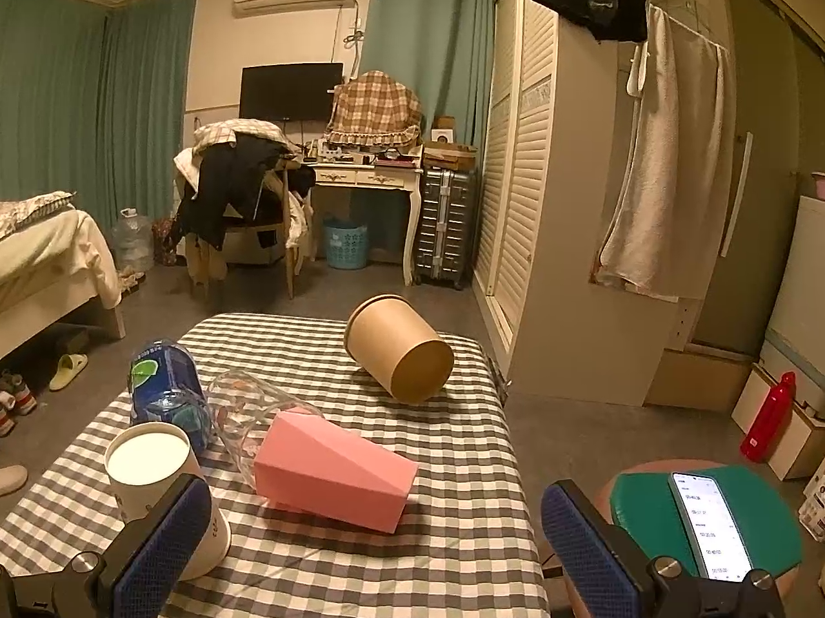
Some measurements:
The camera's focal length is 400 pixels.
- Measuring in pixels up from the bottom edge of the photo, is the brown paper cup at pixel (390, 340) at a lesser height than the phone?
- No.
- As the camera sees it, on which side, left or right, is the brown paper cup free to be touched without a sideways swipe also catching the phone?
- Left.
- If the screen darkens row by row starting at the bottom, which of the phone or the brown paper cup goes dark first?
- The phone.
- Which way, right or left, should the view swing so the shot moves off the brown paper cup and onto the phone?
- Right.
